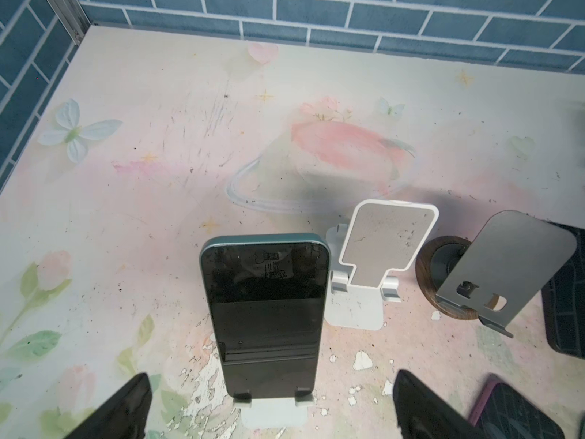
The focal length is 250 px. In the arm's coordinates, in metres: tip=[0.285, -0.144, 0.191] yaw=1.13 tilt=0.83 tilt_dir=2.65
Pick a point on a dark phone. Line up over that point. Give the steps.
Dark phone: at (264, 315)
Going straight down, the gripper lands at: (266, 357)
Offset right in the image ≈ -0.002 m
Offset up in the image ≈ 0.025 m
Image right, in the arm's axes = (cos(yaw), sin(yaw)) = (cos(1.13), sin(1.13)) = (0.427, 0.904)
Image up, in the arm's axes = (-sin(yaw), cos(yaw)) = (-0.904, 0.427)
Move = offset right × image right + offset up × image up = -0.002 × (0.427, 0.904) + 0.025 × (-0.904, 0.427) = (-0.023, 0.009) m
Target = tip + move = (0.285, -0.144) + (-0.023, 0.009) = (0.262, -0.135) m
Distance to move = √((-0.023)² + 0.009²) = 0.025 m
Already lined up (within 0.02 m)? 0.025 ≥ 0.02, so no
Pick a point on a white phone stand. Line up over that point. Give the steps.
White phone stand: at (272, 412)
Going straight down, the gripper lands at: (266, 357)
Offset right in the image ≈ 0.008 m
Offset up in the image ≈ -0.053 m
Image right, in the arm's axes = (cos(yaw), sin(yaw)) = (cos(1.13), sin(1.13)) = (0.427, 0.904)
Image up, in the arm's axes = (-sin(yaw), cos(yaw)) = (-0.904, 0.427)
Move = offset right × image right + offset up × image up = 0.008 × (0.427, 0.904) + (-0.053) × (-0.904, 0.427) = (0.051, -0.015) m
Target = tip + move = (0.285, -0.144) + (0.051, -0.015) = (0.336, -0.159) m
Distance to move = √(0.051² + (-0.015)²) = 0.053 m
Already lined up (within 0.02 m)? 0.053 ≥ 0.02, so no
